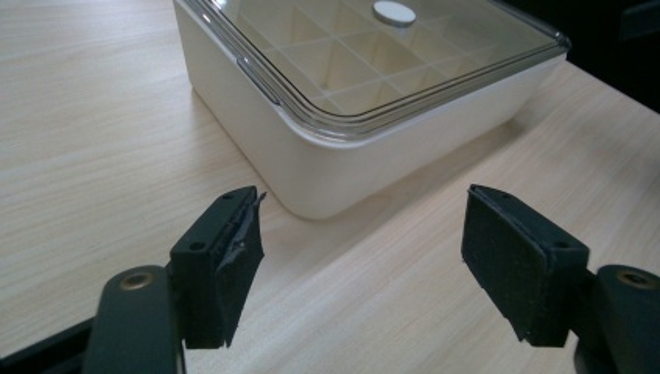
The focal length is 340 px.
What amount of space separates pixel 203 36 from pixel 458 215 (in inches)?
8.52

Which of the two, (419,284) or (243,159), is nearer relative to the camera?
(419,284)

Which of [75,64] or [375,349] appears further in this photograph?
[75,64]

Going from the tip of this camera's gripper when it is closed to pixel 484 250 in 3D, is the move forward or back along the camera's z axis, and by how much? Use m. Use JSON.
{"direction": "back", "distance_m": 0.023}

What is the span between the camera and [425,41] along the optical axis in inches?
13.54

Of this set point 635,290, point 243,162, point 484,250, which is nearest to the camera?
point 635,290

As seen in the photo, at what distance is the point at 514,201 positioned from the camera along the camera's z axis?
8.7 centimetres

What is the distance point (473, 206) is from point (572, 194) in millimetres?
270

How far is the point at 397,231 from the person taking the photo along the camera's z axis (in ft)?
0.765

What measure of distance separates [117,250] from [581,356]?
0.675 ft

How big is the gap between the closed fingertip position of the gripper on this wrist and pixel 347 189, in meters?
0.093

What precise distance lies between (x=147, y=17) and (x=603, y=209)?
0.469 meters

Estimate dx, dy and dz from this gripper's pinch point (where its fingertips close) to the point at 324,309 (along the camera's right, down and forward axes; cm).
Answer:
(-1.3, 6.2, 7.6)

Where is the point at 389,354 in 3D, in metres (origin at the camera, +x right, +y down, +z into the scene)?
(0.033, 0.091, 0.181)

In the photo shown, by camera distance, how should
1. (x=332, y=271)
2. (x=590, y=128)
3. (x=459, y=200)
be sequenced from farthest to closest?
(x=590, y=128) > (x=459, y=200) > (x=332, y=271)

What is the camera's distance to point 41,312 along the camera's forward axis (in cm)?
16.0

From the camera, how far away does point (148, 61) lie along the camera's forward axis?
0.295 metres

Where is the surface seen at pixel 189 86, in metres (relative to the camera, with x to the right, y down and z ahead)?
(-0.118, -0.085, 0.285)

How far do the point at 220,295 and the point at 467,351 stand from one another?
0.173 metres

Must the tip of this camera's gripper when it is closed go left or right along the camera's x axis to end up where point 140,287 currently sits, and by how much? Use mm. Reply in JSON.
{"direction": "left", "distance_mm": 46}

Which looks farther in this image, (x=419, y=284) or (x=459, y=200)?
(x=459, y=200)

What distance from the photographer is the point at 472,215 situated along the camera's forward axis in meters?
0.095

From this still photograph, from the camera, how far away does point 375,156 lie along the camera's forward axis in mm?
191

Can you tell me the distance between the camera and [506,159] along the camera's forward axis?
31.0 cm

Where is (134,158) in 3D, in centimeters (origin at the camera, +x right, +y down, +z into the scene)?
(-13.1, -1.9, 22.7)

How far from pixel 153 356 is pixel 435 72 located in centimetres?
29.4

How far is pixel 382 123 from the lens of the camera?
17.6 cm
